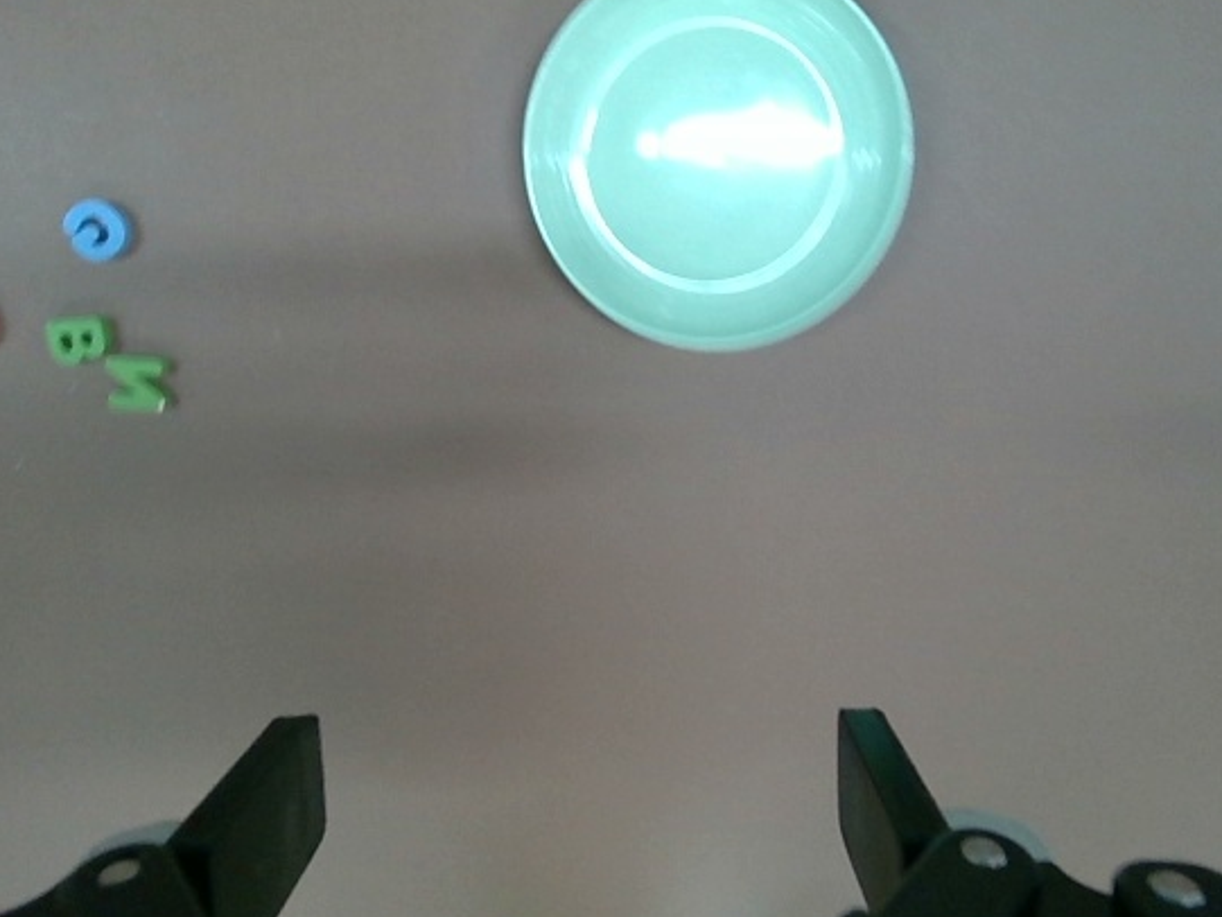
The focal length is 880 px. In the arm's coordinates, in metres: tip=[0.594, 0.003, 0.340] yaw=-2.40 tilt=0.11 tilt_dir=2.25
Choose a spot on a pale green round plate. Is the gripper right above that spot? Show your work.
Pale green round plate: at (719, 127)
Spot straight below the gripper: (616, 376)
Offset right in the picture ≈ 0.056 m
Offset up in the picture ≈ 0.134 m
Picture right, in the arm's axes = (cos(yaw), sin(yaw)) = (cos(-2.40), sin(-2.40)) = (-0.737, -0.675)
Picture up, in the arm's axes = (-sin(yaw), cos(yaw)) = (0.675, -0.737)
Move = offset right * picture right + offset up * picture up = 0.056 * (-0.737, -0.675) + 0.134 * (0.675, -0.737) = (0.049, -0.137) m
Target = tip + move = (0.594, 0.003) + (0.049, -0.137) = (0.643, -0.134) m
Length of the move = sqrt(0.049^2 + (-0.137)^2) = 0.145 m
Lined up (within 0.02 m)? 0.145 >= 0.02, so no
